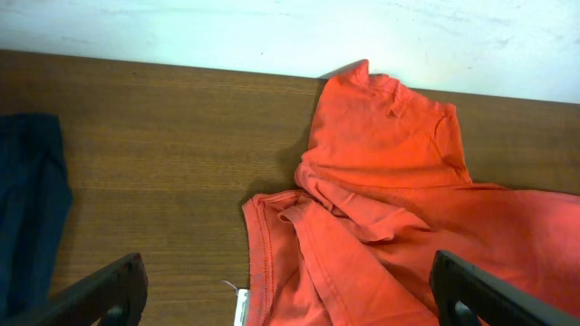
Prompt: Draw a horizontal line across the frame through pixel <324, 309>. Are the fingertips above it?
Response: yes

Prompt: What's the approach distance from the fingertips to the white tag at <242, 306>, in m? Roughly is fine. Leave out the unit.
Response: 0.11

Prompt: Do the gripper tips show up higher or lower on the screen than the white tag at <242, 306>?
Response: higher

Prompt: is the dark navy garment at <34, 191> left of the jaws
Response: yes

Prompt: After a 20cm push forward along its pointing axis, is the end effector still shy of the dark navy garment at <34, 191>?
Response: no

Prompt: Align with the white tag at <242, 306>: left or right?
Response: left

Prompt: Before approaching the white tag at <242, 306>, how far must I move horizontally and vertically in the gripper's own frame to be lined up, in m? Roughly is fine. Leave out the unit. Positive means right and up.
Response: [-0.05, -0.17]

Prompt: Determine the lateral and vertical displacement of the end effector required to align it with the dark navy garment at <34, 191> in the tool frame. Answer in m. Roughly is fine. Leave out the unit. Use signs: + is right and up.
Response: [-0.22, -0.06]

